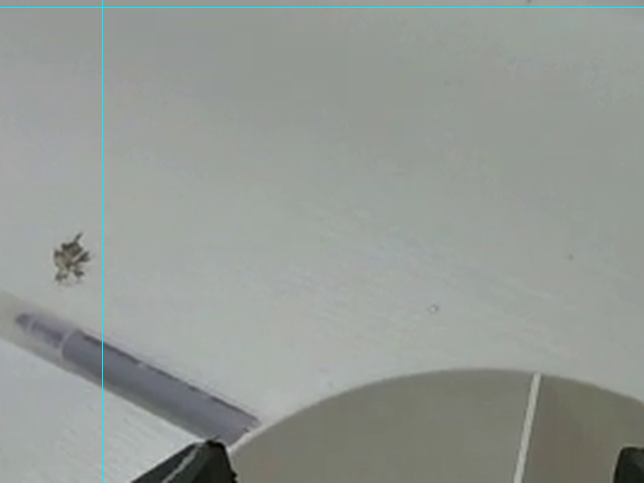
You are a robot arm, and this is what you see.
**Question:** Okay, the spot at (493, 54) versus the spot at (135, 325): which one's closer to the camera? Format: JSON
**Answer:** {"estimate": "spot at (135, 325)"}

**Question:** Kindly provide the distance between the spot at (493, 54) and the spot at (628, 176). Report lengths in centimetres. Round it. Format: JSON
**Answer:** {"estimate_cm": 9}

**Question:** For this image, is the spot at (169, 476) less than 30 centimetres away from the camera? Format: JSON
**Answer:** {"estimate": true}

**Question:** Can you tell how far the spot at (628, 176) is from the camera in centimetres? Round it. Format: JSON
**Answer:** {"estimate_cm": 35}

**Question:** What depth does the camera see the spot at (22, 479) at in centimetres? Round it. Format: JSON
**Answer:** {"estimate_cm": 31}

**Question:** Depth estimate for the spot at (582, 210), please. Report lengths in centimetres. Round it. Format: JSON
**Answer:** {"estimate_cm": 35}

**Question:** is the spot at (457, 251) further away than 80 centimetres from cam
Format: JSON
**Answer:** {"estimate": false}

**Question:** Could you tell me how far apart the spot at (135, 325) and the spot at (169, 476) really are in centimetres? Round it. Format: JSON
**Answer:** {"estimate_cm": 22}

